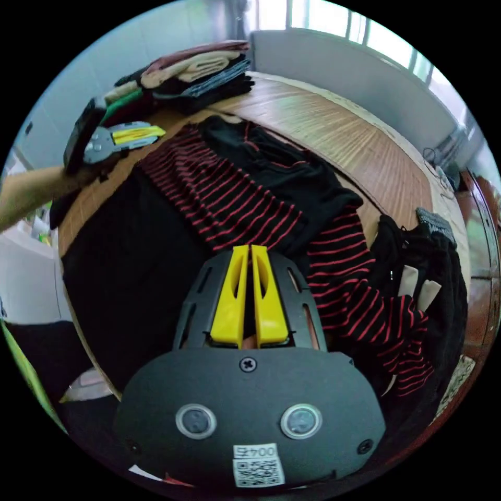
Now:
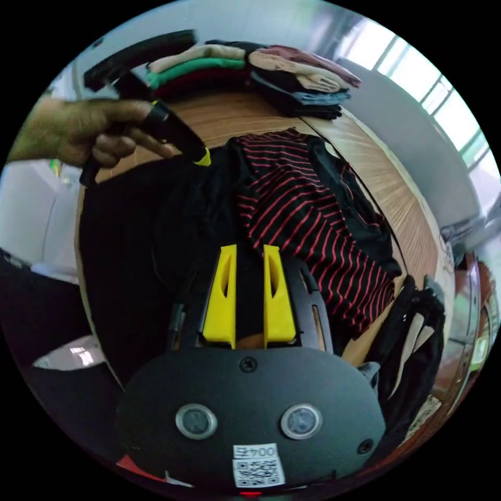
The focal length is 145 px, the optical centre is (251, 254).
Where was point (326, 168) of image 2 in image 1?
[224, 139]
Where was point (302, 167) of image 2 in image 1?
[197, 152]
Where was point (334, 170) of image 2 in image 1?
[235, 136]
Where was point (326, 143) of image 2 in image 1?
[232, 114]
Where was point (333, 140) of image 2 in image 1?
[243, 106]
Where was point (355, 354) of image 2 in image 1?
hidden
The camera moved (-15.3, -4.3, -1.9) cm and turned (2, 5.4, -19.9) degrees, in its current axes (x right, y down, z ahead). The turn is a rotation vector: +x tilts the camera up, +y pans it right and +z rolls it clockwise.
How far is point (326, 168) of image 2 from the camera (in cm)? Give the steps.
Match in image 1: (224, 139)
Lens distortion: too large to triangulate
Depth by eye ≈ 24.7 cm
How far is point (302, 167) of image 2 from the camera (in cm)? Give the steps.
Match in image 1: (197, 152)
Lens distortion: too large to triangulate
Depth by eye ≈ 23.7 cm
